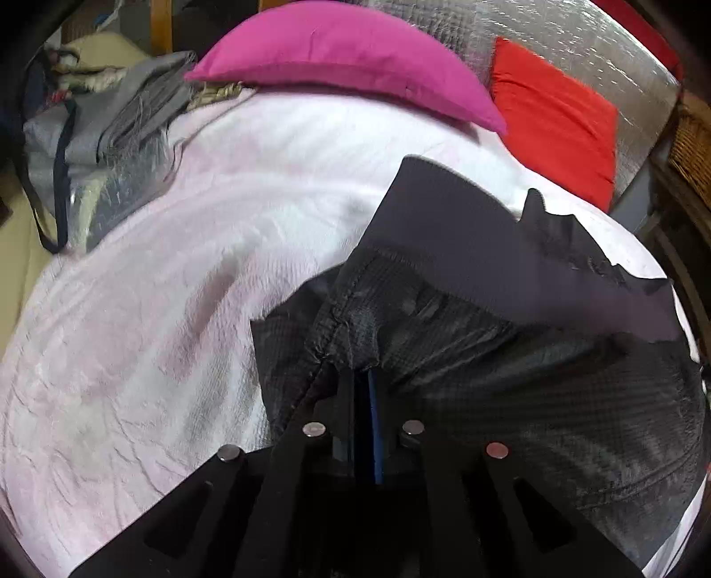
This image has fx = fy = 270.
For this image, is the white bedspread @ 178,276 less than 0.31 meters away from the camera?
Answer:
yes
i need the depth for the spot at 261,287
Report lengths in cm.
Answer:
17.3 centimeters
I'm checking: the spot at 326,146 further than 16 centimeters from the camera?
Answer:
yes
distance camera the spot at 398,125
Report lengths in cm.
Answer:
26.2 centimeters
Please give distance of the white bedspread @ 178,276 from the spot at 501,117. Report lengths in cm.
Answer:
35.8 centimeters
